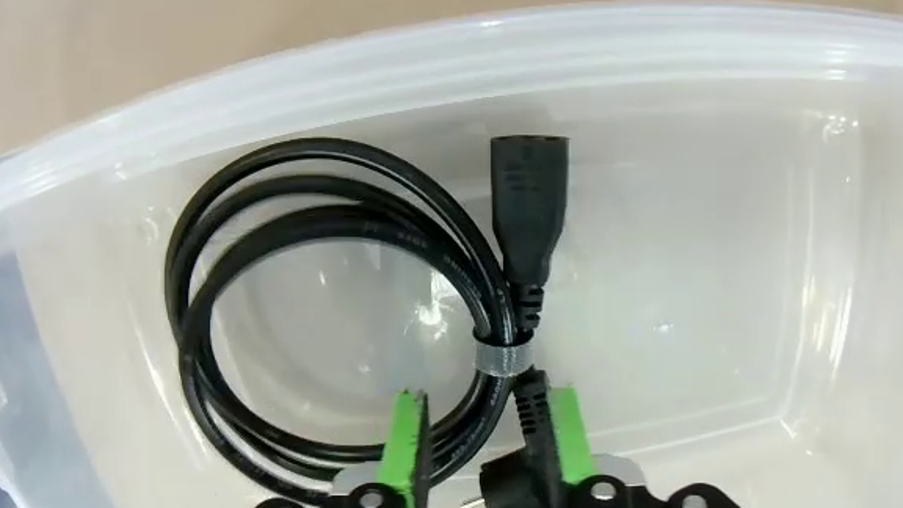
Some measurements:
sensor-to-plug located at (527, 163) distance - 158 millimetres
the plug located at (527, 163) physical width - 19 millimetres
